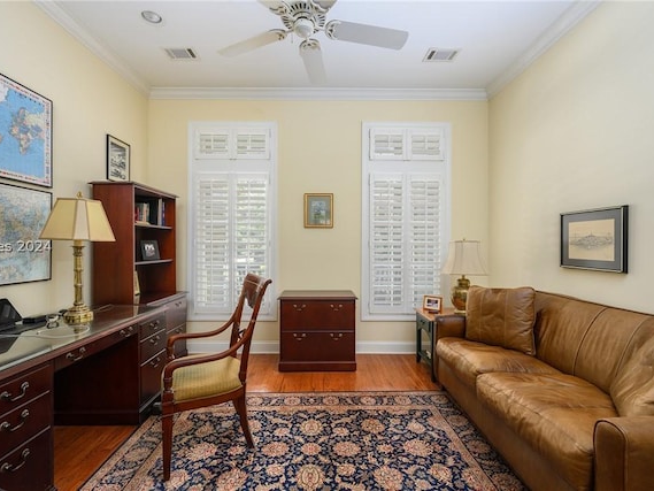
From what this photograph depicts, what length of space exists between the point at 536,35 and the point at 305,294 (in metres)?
3.22

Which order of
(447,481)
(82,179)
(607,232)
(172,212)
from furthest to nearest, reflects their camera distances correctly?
(172,212) → (82,179) → (607,232) → (447,481)

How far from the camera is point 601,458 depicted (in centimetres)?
129

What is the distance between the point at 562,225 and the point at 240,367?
2.80 meters

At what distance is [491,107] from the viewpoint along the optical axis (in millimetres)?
3892

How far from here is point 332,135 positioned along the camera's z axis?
3891mm

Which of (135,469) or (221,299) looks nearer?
(135,469)

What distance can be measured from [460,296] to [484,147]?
192 centimetres

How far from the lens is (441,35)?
2830 millimetres

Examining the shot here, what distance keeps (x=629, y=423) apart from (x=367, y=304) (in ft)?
9.00

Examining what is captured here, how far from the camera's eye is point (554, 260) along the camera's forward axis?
2.85m

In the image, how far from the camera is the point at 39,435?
154 centimetres

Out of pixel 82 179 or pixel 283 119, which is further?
pixel 283 119

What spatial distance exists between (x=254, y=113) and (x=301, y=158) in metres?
0.78

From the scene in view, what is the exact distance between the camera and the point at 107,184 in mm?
2734

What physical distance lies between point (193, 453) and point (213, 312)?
6.29 feet

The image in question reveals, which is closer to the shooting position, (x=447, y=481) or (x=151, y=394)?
(x=447, y=481)

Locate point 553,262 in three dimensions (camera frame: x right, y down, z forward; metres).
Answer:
(1.99, 0.15, 2.87)

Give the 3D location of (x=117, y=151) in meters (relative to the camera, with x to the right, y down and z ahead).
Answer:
(-2.13, -0.96, 3.22)

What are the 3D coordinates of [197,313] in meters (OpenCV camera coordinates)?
(-1.57, 0.82, 3.84)

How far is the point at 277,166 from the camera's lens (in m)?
3.87

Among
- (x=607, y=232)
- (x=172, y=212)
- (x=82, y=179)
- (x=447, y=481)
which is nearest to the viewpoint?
(x=447, y=481)

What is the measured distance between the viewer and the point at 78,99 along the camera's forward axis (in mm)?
2682
